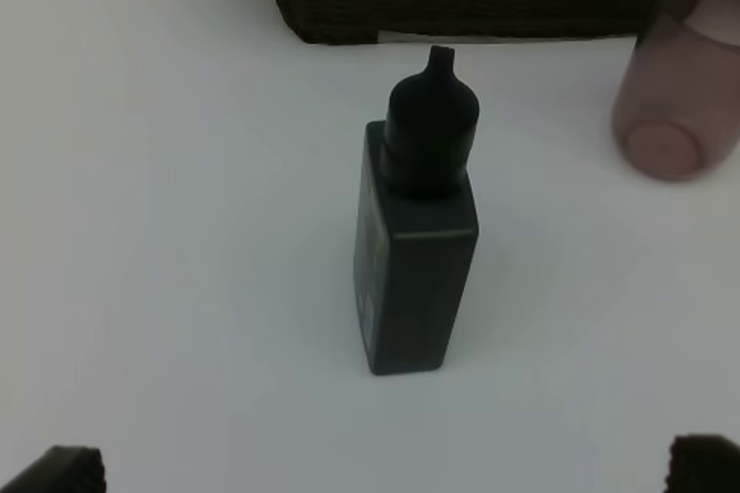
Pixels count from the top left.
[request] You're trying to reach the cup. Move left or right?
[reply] Right
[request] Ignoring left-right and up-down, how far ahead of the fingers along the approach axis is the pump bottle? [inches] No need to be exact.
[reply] About 8 inches
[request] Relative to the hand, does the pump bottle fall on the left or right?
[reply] Right
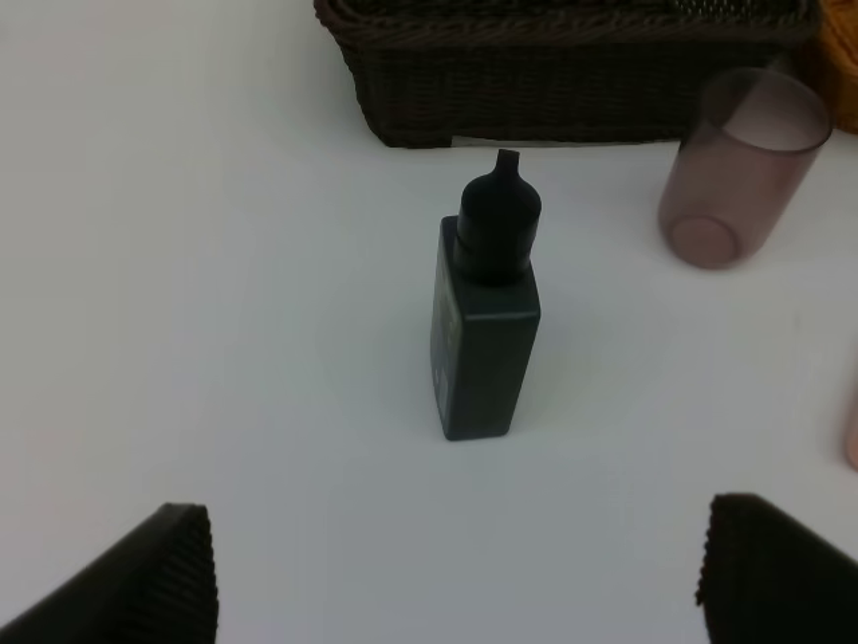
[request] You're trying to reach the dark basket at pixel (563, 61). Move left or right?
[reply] Right
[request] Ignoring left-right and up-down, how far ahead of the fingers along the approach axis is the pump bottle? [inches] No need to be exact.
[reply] About 8 inches
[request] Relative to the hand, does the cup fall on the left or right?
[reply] Right
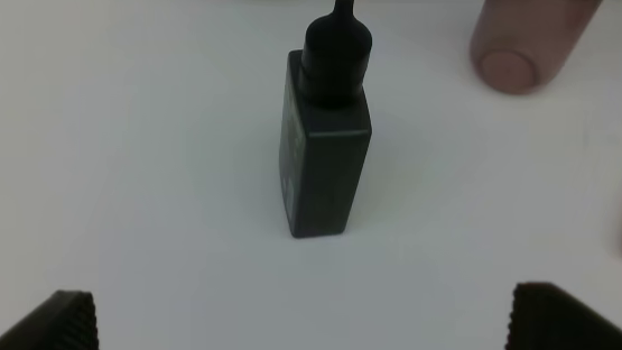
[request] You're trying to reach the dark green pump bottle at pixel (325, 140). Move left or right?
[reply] Right
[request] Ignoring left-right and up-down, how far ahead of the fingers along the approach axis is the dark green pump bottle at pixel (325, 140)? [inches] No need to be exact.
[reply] About 8 inches
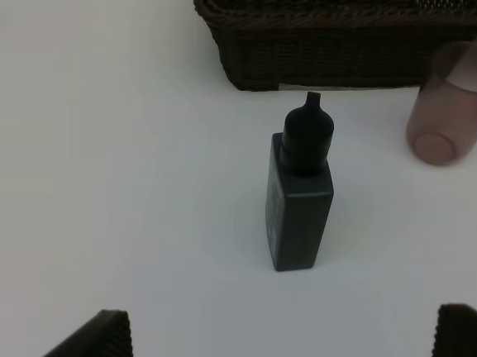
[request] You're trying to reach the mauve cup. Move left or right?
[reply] Right
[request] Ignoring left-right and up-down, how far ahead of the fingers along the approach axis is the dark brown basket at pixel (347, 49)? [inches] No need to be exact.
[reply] About 16 inches
